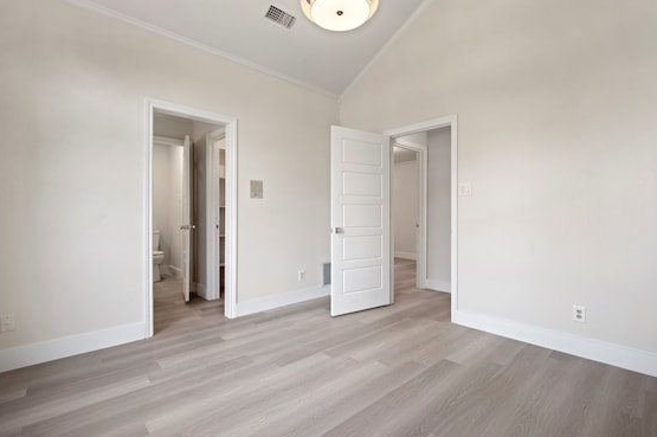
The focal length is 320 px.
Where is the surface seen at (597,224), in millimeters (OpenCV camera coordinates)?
(2114, 45, 2415)

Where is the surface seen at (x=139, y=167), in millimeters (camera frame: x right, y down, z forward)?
(-1695, -462, 2976)

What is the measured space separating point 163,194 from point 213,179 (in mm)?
2470

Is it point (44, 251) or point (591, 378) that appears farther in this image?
point (44, 251)

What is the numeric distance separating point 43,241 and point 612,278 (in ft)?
14.3

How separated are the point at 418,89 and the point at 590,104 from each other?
1677mm

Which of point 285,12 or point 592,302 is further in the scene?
point 285,12

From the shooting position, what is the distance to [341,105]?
4.65 m

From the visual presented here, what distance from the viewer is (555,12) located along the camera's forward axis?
2591 millimetres

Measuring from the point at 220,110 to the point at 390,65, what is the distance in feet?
6.90

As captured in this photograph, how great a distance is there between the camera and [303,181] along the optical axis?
13.9 ft

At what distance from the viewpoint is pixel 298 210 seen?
165 inches

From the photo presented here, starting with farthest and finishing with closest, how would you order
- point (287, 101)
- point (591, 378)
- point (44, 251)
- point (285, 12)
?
point (287, 101) → point (285, 12) → point (44, 251) → point (591, 378)

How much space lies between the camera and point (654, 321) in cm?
220

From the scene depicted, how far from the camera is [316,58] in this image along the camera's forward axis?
12.6 ft

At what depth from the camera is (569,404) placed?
189cm

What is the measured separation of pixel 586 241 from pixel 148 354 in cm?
365

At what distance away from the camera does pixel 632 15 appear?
2227 mm

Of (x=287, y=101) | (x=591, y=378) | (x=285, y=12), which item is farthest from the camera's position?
(x=287, y=101)

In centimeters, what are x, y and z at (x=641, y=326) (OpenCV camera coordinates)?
(229, 79, 225)

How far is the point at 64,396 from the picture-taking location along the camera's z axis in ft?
6.98

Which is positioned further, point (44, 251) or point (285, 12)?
point (285, 12)

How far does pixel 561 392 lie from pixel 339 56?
12.7 feet
